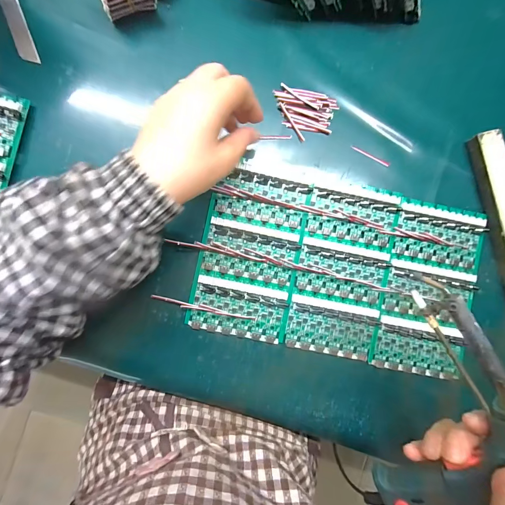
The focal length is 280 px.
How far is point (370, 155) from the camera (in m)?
0.31
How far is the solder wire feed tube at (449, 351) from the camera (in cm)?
21.2
